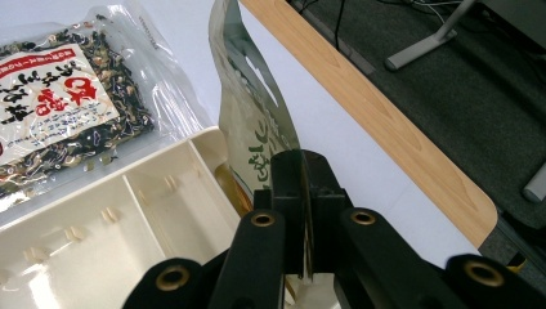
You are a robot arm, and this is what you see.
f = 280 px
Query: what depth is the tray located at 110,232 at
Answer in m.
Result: 0.214 metres
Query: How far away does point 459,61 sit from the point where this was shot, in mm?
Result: 1431 millimetres
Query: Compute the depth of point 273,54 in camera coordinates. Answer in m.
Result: 0.326 metres
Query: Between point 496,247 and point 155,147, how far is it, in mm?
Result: 1260 millimetres
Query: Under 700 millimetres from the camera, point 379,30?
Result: no
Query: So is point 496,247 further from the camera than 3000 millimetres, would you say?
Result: no
